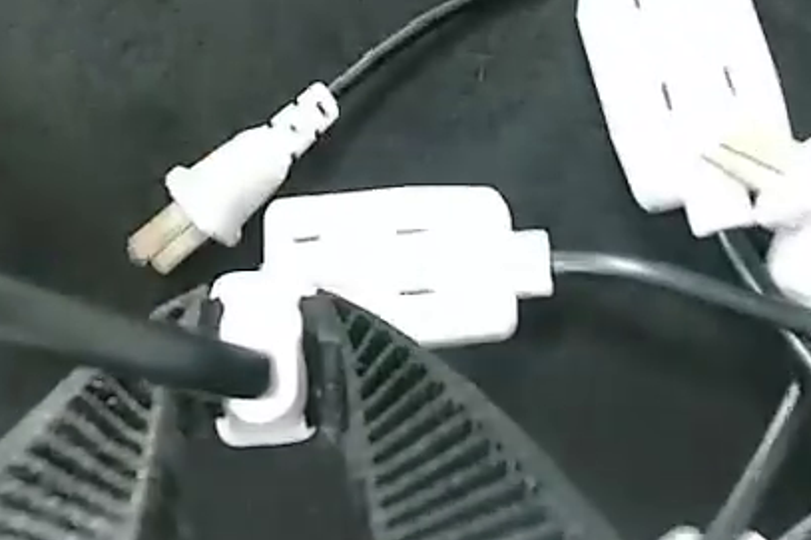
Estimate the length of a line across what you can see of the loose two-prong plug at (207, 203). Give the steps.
True span ≈ 4.8 cm
Endpoints: (128, 251), (321, 135)
Span in pixels = sqrt((321 - 128)^2 + (251 - 135)^2) = 225 px
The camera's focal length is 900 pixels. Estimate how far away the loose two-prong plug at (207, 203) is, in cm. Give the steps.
Distance = focal length * true span / span in pixels = 900 * 4.8 / 225 = 19.2 cm
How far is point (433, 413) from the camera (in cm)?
10.3
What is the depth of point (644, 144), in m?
0.177
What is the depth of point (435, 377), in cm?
10.8
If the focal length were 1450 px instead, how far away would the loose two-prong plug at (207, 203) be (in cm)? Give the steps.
Distance = focal length * true span / span in pixels = 1450 * 4.8 / 225 = 30.9 cm
